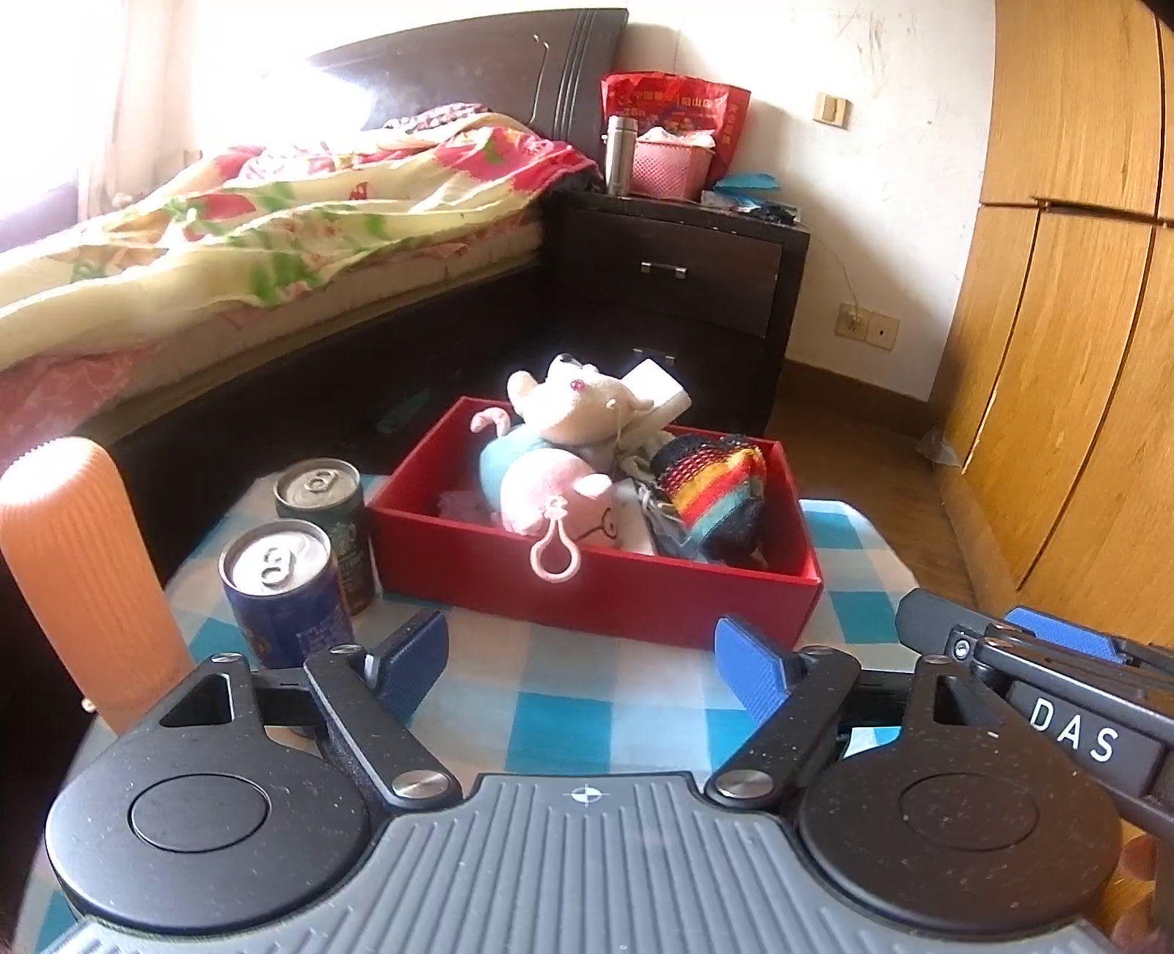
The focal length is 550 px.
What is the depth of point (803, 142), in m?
1.054
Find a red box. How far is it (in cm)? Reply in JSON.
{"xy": [425, 558], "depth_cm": 31.5}
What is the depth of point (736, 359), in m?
1.029
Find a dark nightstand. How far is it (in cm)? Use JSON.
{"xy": [687, 286], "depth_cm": 98.6}
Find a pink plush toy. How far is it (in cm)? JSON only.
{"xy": [552, 492], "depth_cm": 31.2}
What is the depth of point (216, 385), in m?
0.465
